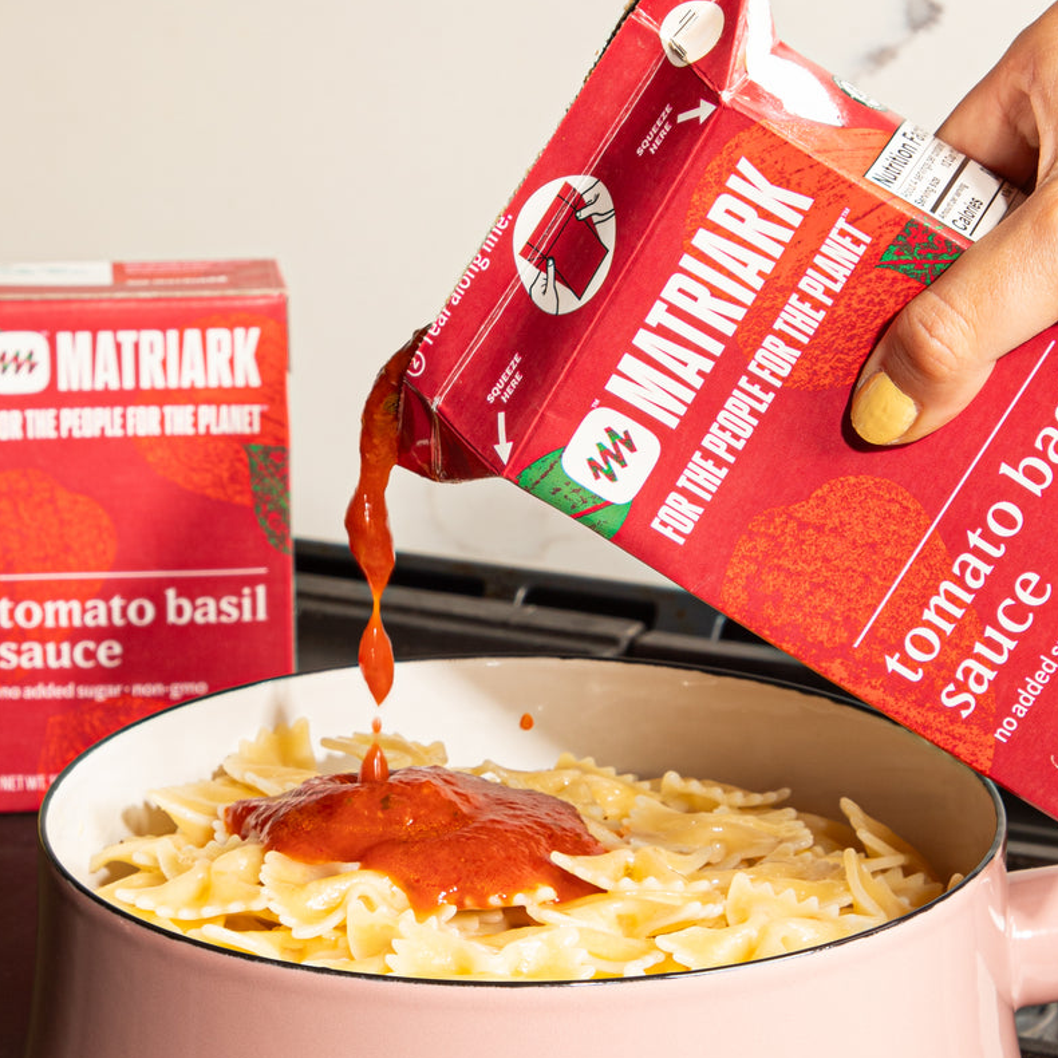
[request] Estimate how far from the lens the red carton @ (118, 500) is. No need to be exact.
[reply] Approximately 83 cm.
